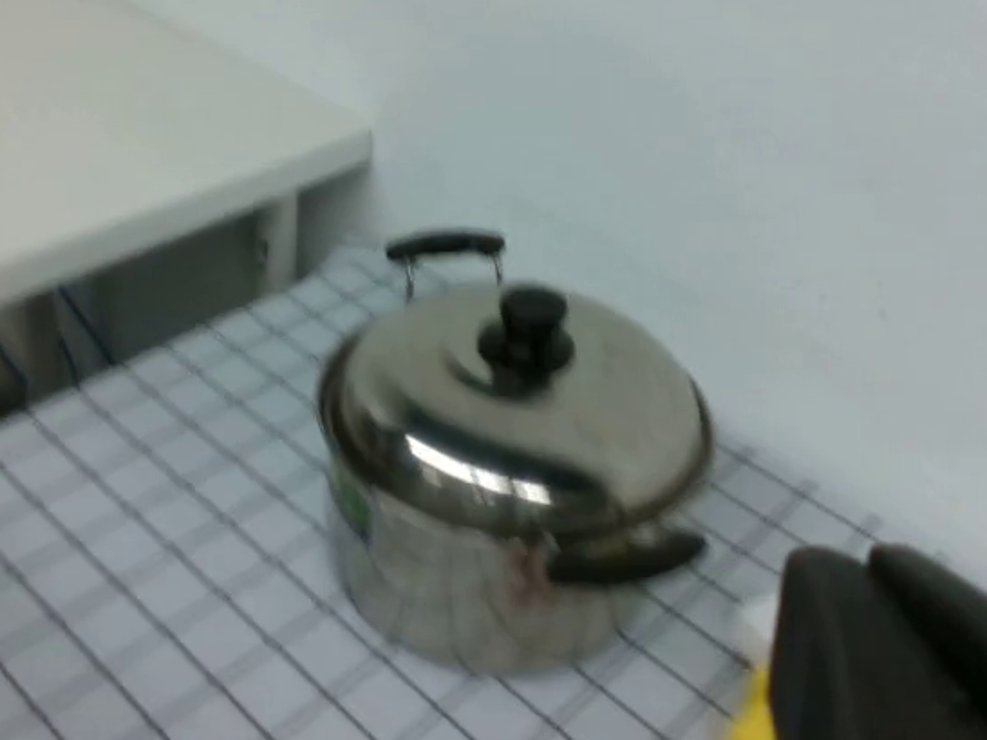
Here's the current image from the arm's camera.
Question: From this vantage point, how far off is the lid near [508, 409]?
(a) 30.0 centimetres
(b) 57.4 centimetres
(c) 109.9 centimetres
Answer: b

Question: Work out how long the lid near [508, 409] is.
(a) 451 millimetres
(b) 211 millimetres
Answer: b

